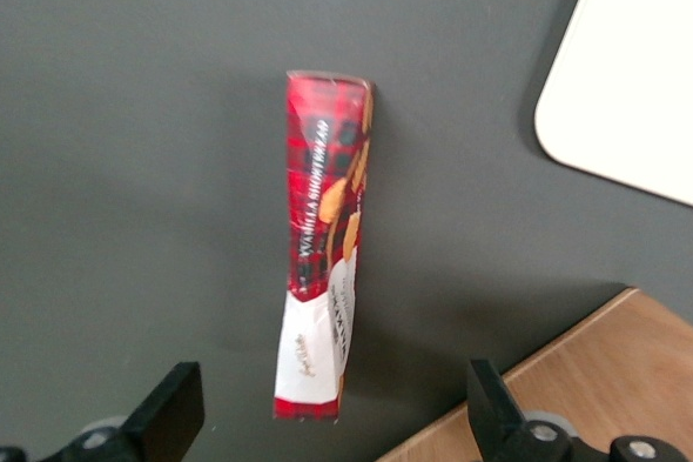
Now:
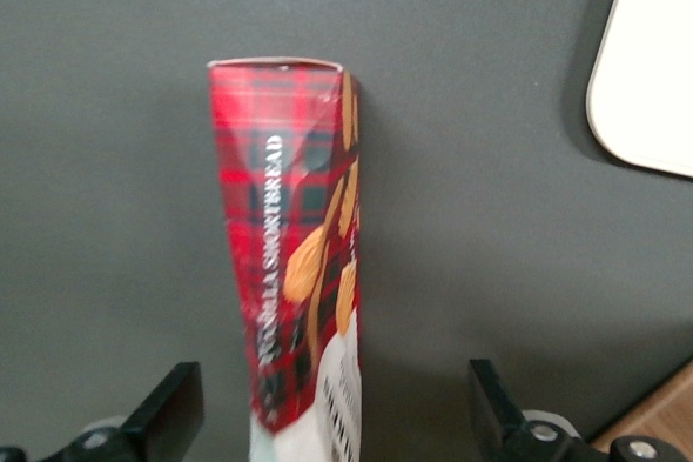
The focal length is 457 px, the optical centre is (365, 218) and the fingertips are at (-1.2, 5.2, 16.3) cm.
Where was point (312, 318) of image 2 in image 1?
[330, 241]
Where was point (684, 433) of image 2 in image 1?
[578, 356]
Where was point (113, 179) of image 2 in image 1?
[192, 138]
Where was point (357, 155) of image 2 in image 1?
[369, 138]
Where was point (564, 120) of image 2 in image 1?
[519, 126]
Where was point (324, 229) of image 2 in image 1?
[345, 182]
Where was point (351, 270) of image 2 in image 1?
[356, 218]
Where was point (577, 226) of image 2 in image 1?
[521, 205]
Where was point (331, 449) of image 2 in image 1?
[333, 327]
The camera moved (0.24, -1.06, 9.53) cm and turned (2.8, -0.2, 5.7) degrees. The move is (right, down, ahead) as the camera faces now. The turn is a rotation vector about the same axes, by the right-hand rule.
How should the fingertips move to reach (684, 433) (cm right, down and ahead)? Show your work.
Match in image 1: (578, 356)
Lens distortion: small
With the camera's turn undone = (578, 356) rotated by (-2.8, 0.2, -5.7) degrees = (597, 359)
Parallax in x = 597 - 684 = -87 px
Pixels from centre = 597 - 365 = 232 px
Depth = (focal length * move right - pixels from centre * move ahead) / parallax = (457 * 0.24 - 232 * 9.53) / (-87) = (109.68 - 2210.96) / (-87) = -2101.28 / (-87) = 24.2 cm
Right of the camera ~ 17.1 cm
Down from the camera ~ 11.4 cm
From the fingertips = (right, down, depth) - fingertips = (17.1, 11.4, 24.2) - (-1.2, 5.2, 16.3) = (18.3, 6.2, 7.9) cm
Between the fingers? no
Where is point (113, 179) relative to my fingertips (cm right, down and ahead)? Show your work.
Match in image 1: (192, 138)
Lens distortion: small
With the camera's turn undone = (192, 138) rotated by (-2.8, 0.2, -5.7) degrees = (189, 178)
Parallax in x = 189 - 113 = 76 px
Pixels from centre = 189 - 365 = -176 px
Depth = (focal length * move right - pixels from centre * move ahead) / parallax = (457 * 0.24 - (-176) * 9.53) / 76 = (109.68 - (-1677.28)) / 76 = 1786.96 / 76 = 23.5 cm
Right of the camera = (x - centre x) * depth / focal length = (113 - 365) * 23.5 / 457 = -13.0 cm
Down from the camera = (y - centre y) * depth / focal length = (179 - 218) * 23.5 / 457 = -2.0 cm
From the fingertips = (right, down, depth) - fingertips = (-13.0, -2.0, 23.5) - (-1.2, 5.2, 16.3) = (-11.8, -7.2, 7.2) cm
Between the fingers? no
